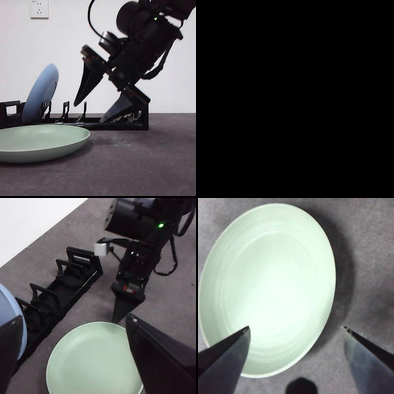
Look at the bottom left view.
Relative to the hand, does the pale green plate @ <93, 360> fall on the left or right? right
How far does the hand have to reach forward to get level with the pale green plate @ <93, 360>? 0.263m
